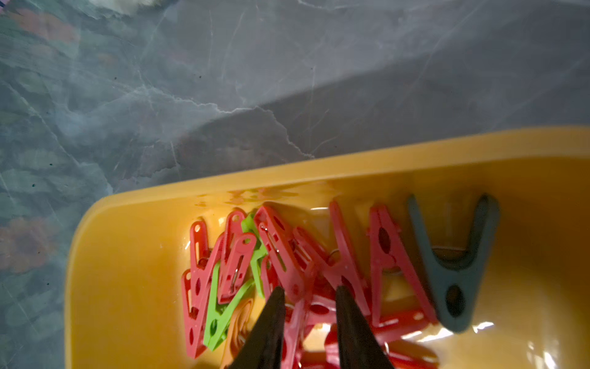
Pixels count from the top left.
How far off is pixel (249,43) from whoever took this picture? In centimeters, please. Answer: 15 cm
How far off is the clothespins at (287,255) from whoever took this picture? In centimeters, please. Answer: 12 cm
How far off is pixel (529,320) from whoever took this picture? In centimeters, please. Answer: 9 cm
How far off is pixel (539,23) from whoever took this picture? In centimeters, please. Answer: 9 cm
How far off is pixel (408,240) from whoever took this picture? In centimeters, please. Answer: 11 cm
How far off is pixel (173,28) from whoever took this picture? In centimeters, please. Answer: 18 cm
